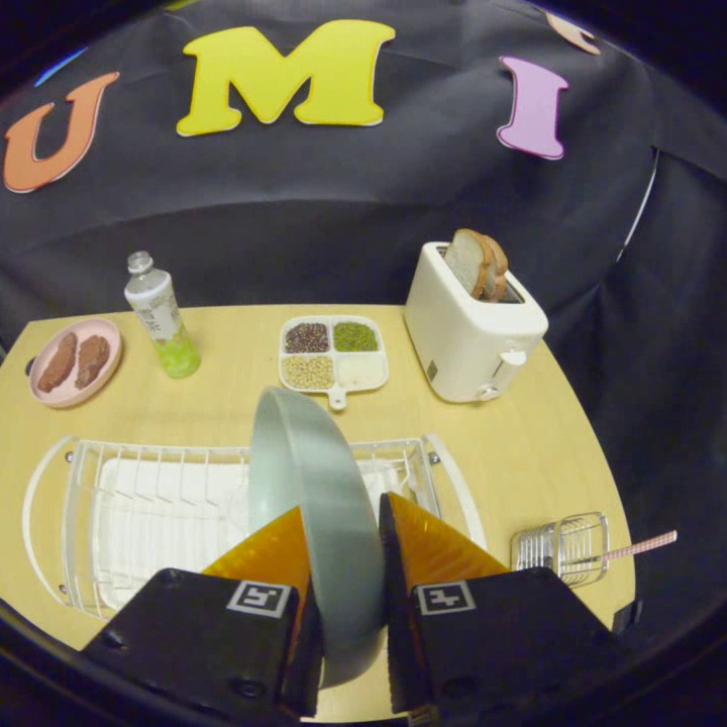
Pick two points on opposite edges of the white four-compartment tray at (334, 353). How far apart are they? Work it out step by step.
True size: about 16.8 cm
Opposite edges: (279, 362), (387, 362)
Apparent size = 387 - 279 = 108 px
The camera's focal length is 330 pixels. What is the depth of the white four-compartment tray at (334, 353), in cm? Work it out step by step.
Depth = focal length * true size / apparent size = 330 * 16.8 / 108 = 51.3 cm
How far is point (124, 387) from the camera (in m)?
0.433
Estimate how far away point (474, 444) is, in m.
0.428
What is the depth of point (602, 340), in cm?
76.9
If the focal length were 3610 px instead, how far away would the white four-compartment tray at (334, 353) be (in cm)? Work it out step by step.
Depth = focal length * true size / apparent size = 3610 * 16.8 / 108 = 561.6 cm
